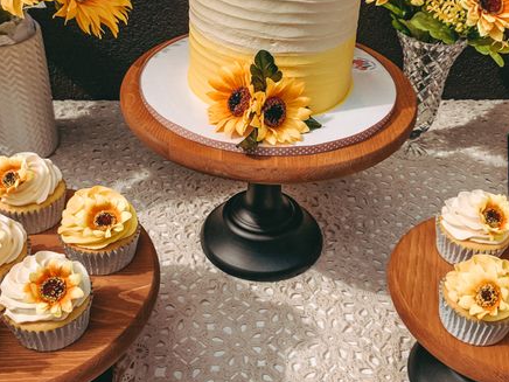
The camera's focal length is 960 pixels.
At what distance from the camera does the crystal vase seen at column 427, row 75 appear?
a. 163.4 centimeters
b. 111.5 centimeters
b. 111.5 centimeters

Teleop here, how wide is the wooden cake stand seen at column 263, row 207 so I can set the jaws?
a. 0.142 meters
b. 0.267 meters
b. 0.267 meters

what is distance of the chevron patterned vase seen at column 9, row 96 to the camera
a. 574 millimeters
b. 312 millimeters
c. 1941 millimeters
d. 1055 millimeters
d. 1055 millimeters

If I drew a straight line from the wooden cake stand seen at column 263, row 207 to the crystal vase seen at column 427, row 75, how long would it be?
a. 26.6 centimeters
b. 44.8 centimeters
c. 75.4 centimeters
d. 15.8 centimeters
a. 26.6 centimeters

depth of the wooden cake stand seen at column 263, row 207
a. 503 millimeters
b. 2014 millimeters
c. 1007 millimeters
c. 1007 millimeters

